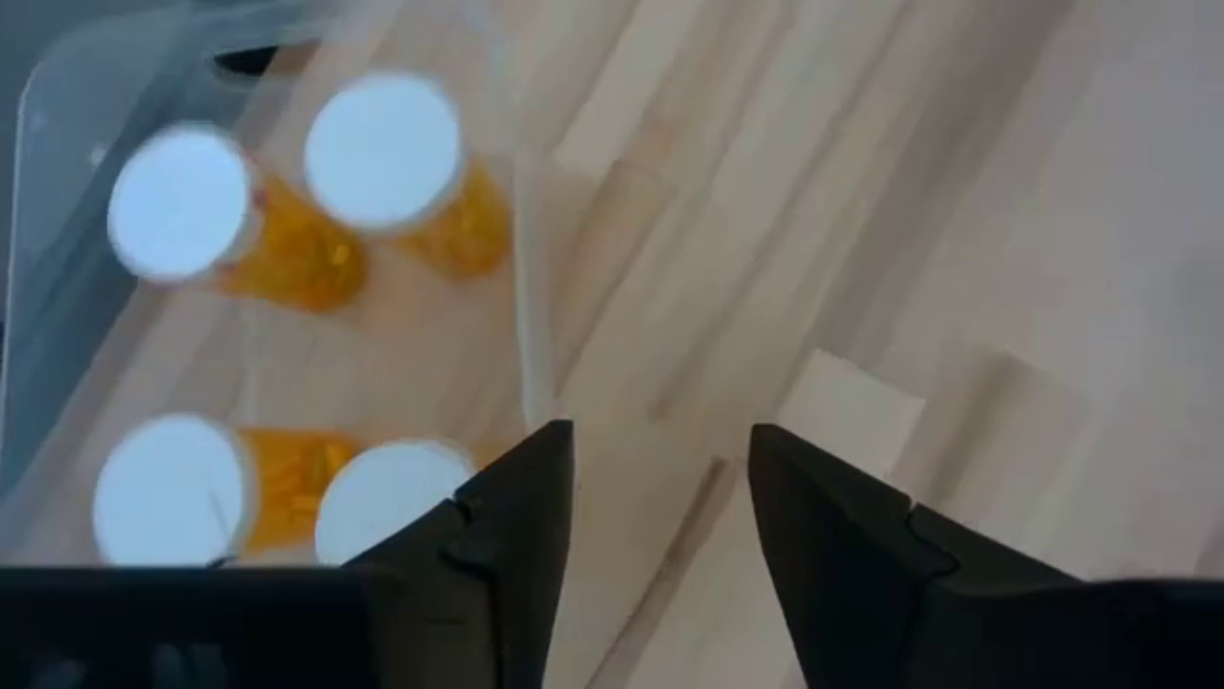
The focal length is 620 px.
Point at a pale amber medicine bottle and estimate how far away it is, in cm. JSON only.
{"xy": [211, 221], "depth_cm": 17.2}
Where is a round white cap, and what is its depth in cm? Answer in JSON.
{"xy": [406, 475], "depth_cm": 15.8}
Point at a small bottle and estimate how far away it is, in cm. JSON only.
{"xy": [396, 180], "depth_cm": 16.8}
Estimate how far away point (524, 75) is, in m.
0.24
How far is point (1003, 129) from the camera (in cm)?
21.8
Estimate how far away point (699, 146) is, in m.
0.23
